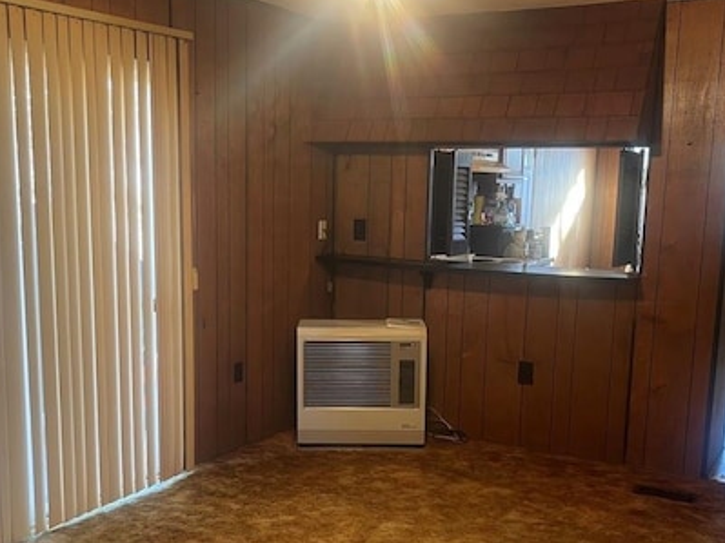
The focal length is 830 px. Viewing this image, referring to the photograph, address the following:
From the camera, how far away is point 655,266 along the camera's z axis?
4.12m

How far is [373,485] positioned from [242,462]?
738mm

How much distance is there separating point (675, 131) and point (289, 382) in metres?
2.45

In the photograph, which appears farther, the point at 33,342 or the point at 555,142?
the point at 555,142

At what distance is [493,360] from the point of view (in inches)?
183

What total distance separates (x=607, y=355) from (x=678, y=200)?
2.82 feet

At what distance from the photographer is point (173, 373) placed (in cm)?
386

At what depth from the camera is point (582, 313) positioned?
4393 mm

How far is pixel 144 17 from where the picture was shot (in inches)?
144

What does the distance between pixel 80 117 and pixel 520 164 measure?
9.67 ft

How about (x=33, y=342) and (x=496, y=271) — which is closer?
(x=33, y=342)

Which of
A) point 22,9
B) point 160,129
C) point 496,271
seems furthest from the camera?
point 496,271

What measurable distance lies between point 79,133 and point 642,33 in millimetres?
2674

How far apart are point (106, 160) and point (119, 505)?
150 centimetres

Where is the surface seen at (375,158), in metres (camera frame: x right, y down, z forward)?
(0.07, -0.65, 4.90)

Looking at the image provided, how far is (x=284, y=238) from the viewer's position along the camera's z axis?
466 cm

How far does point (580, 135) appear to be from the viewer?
4.20 metres

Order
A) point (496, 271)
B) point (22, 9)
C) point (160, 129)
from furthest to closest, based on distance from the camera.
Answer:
point (496, 271), point (160, 129), point (22, 9)

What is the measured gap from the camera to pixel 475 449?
4490 millimetres

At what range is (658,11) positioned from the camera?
160 inches

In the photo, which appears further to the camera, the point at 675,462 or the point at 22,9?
the point at 675,462

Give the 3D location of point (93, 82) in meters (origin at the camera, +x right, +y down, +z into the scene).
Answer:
(-1.08, -0.76, 3.36)

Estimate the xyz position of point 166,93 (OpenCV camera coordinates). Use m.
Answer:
(-0.88, -0.79, 3.74)
